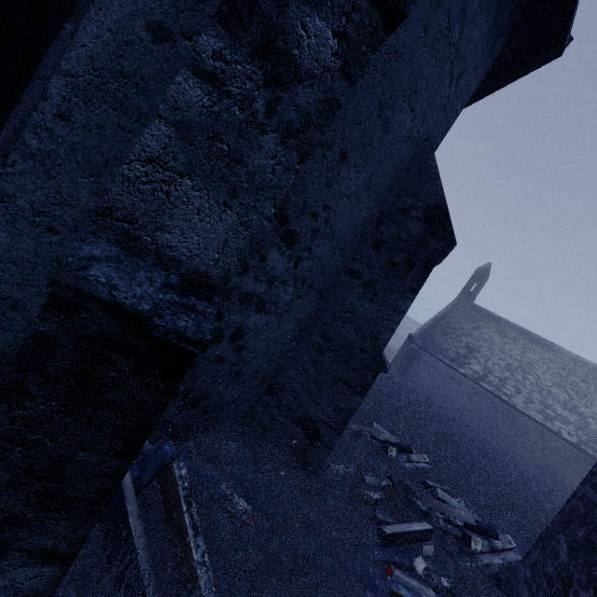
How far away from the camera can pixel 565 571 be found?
381 centimetres

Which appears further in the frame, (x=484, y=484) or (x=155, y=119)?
(x=484, y=484)

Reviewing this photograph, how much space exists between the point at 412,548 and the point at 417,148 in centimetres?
585

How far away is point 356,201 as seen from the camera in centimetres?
365

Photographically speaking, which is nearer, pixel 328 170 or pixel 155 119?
pixel 155 119

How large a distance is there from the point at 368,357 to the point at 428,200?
2260 millimetres

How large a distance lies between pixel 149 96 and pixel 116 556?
3162 mm

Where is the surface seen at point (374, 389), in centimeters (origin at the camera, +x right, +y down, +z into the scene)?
(301, 361, 1184)

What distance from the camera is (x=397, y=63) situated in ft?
9.72

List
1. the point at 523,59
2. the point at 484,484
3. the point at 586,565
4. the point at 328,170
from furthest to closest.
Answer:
the point at 484,484
the point at 523,59
the point at 586,565
the point at 328,170

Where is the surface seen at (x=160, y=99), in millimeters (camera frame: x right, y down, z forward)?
(-945, -1368, 2051)

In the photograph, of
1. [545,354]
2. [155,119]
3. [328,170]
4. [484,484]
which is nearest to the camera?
[155,119]

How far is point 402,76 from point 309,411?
13.7 feet

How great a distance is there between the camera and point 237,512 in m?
2.99

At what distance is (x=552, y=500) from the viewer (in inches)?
485

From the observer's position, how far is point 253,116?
1.32 metres

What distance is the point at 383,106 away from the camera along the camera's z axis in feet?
10.3

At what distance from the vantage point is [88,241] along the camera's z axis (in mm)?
1173

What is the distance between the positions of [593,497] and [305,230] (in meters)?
5.54

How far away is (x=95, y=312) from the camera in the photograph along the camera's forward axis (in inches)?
46.9

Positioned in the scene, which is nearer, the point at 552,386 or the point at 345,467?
the point at 345,467

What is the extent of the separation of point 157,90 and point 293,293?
91.2 inches

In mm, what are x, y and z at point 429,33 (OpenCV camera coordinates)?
(1345, -2723, 3062)
